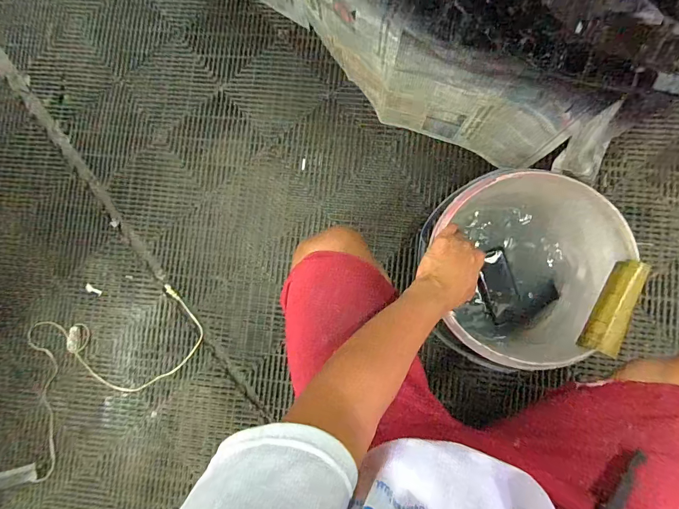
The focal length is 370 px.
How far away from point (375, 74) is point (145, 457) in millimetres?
990

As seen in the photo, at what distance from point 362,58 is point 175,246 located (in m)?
0.632

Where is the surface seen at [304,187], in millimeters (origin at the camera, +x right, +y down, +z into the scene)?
(-86, -164, 915)

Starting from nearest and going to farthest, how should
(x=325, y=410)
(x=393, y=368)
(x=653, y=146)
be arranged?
(x=325, y=410) < (x=393, y=368) < (x=653, y=146)

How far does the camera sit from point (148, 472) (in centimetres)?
89.7

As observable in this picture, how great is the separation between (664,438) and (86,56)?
1424 millimetres

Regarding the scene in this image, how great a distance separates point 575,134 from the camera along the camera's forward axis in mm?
502

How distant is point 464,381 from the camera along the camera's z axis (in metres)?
0.848

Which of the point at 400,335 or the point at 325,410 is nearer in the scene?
the point at 325,410

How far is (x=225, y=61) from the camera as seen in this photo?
3.215 ft

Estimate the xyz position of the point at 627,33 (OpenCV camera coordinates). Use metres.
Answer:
(0.236, -0.181, 0.304)

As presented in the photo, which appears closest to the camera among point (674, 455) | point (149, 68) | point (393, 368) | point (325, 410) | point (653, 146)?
point (325, 410)

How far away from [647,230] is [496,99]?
0.575 metres

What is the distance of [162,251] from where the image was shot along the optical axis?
0.930 m

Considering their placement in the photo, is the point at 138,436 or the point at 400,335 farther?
the point at 138,436

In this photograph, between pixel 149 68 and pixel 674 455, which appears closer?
pixel 674 455

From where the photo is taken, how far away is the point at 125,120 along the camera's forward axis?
97.2cm

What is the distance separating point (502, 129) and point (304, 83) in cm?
53.3

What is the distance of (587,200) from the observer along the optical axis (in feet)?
1.895

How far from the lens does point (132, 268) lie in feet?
3.081

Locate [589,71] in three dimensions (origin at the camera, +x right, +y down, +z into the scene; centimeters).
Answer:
(23.3, -17.1, 34.6)

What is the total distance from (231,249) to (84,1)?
2.657 ft

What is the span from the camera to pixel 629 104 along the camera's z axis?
424mm
